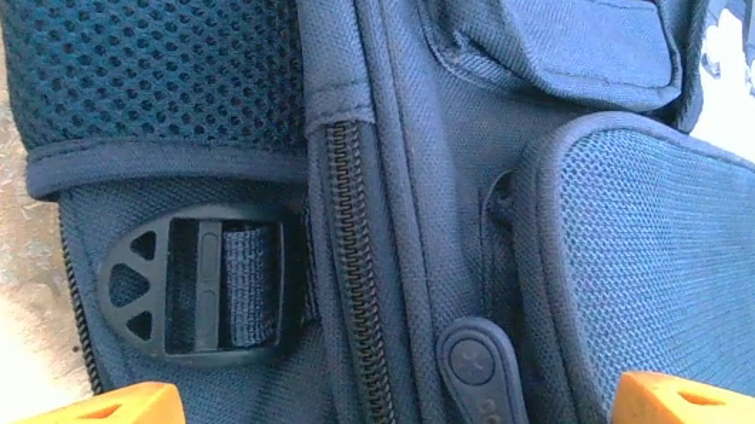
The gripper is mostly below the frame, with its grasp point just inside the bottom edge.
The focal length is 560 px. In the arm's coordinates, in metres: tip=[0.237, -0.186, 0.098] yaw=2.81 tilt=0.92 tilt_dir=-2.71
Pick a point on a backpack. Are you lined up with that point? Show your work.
Backpack: at (401, 148)
Spot straight below the gripper: (372, 401)
Error right in the picture ≈ -0.001 m
Error up in the picture ≈ 0.044 m
Picture right, in the arm's axes = (cos(yaw), sin(yaw)) = (cos(2.81), sin(2.81)) = (-0.946, 0.326)
Picture up, in the arm's axes = (-sin(yaw), cos(yaw)) = (-0.326, -0.946)
Move = error right * picture right + error up * picture up = -0.001 * (-0.946, 0.326) + 0.044 * (-0.326, -0.946) = (-0.013, -0.042) m
New position = tip + move = (0.237, -0.186) + (-0.013, -0.042) = (0.224, -0.228) m
Distance to move = sqrt((-0.013)^2 + (-0.042)^2) = 0.044 m
Lined up (within 0.02 m)? 0.044 >= 0.02, so no
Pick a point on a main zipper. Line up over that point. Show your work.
Main zipper: at (344, 141)
Spot straight below the gripper: (372, 401)
Error right in the picture ≈ -0.008 m
Error up in the picture ≈ 0.045 m
Picture right, in the arm's axes = (cos(yaw), sin(yaw)) = (cos(2.81), sin(2.81)) = (-0.946, 0.326)
Picture up, in the arm's axes = (-sin(yaw), cos(yaw)) = (-0.326, -0.946)
Move = error right * picture right + error up * picture up = -0.008 * (-0.946, 0.326) + 0.045 * (-0.326, -0.946) = (-0.007, -0.045) m
New position = tip + move = (0.237, -0.186) + (-0.007, -0.045) = (0.230, -0.231) m
Distance to move = sqrt((-0.007)^2 + (-0.045)^2) = 0.046 m
Lined up before the move (within 0.02 m)? 0.046 >= 0.02, so no
